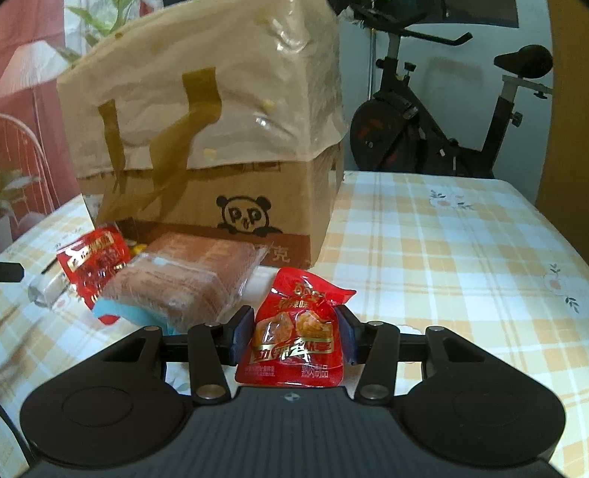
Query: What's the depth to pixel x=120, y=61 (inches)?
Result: 6.4 in
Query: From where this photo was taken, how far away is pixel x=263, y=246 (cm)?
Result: 22.2 cm
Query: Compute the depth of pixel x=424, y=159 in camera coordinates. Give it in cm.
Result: 114.2 cm
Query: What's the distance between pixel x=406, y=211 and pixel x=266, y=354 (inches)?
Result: 9.8 in
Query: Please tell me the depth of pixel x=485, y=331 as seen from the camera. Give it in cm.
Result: 14.9 cm
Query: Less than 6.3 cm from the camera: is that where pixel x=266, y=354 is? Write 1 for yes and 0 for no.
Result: 0
